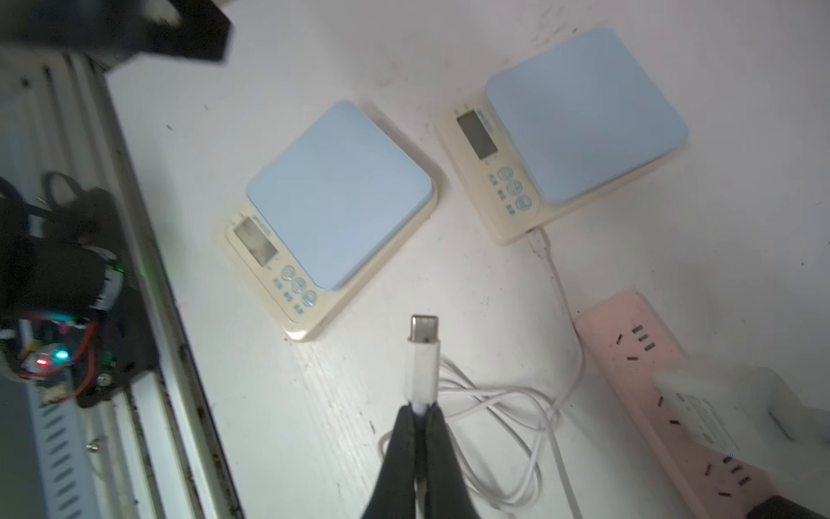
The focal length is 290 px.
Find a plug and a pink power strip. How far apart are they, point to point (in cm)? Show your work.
Plug: pixel (421, 360), depth ~ 9.0 cm
Pink power strip: pixel (628, 342), depth ~ 20.3 cm
Gap in the image plane ~ 14.8 cm
Depth gap = 20.3 - 9.0 = 11.3 cm
Straight-line distance = sqrt(gap in the image plane**2 + depth gap**2) = sqrt(14.8**2 + 11.3**2) = 18.6 cm
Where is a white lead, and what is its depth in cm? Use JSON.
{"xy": [581, 353], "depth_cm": 22.6}
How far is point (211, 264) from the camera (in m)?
0.280
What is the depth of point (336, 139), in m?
0.261
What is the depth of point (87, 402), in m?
0.249
